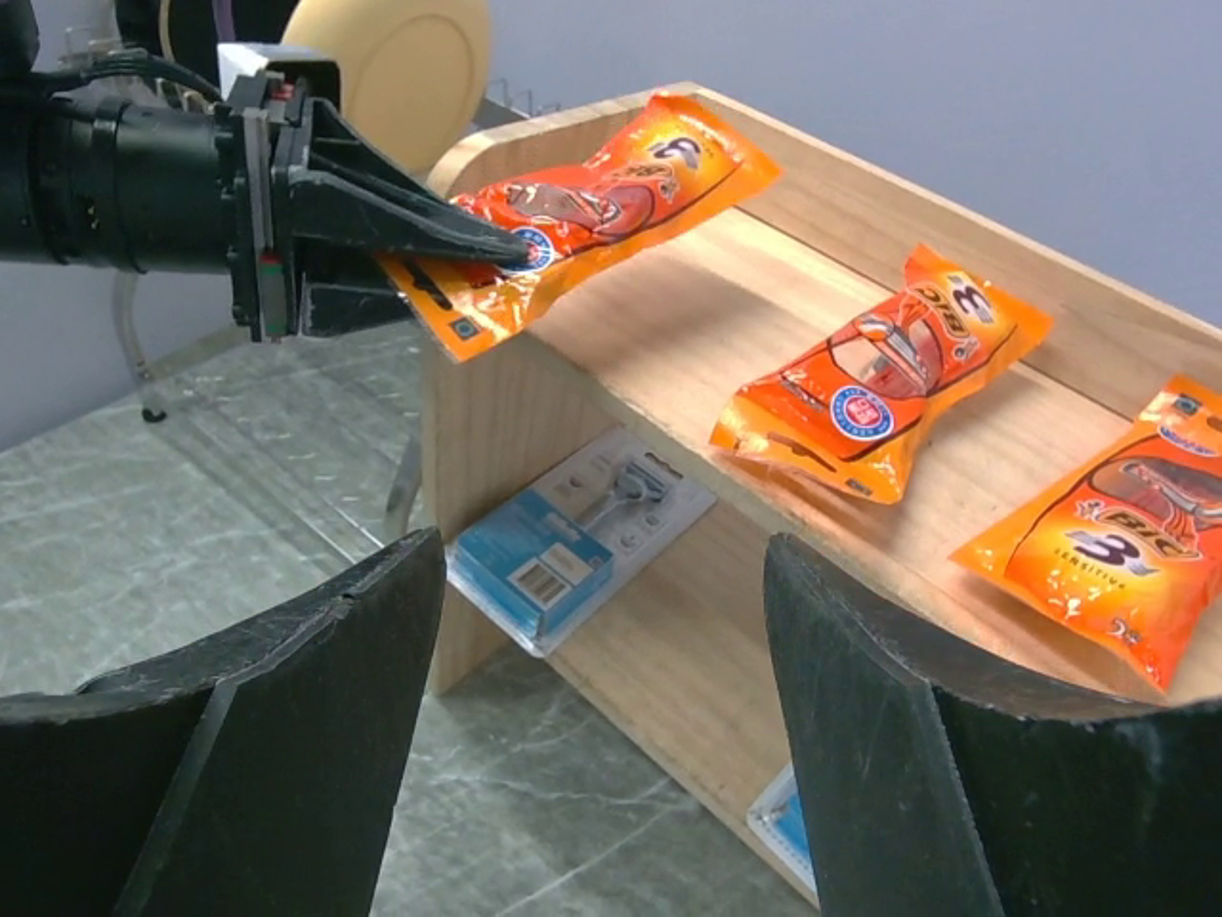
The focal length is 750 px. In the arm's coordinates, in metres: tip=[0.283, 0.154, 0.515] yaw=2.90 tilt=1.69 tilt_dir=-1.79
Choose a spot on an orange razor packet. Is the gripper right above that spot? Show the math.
Orange razor packet: at (1114, 553)
Where the gripper would land: below the image
Gap right in the image ≈ 0.183 m
Gap up in the image ≈ 0.068 m
Image right, in the arm's axes = (cos(yaw), sin(yaw)) = (cos(2.90), sin(2.90)) = (-0.971, 0.239)
Image up, in the arm's axes = (-sin(yaw), cos(yaw)) = (-0.239, -0.971)
Move = gap right * image right + gap up * image up = 0.183 * (-0.971, 0.239) + 0.068 * (-0.239, -0.971) = (-0.194, -0.022) m
Target = tip + move = (0.283, 0.154) + (-0.194, -0.022) = (0.089, 0.132) m
Length of the move = sqrt((-0.194)^2 + (-0.022)^2) = 0.195 m
Lined up (within 0.02 m)? 0.195 >= 0.02, so no
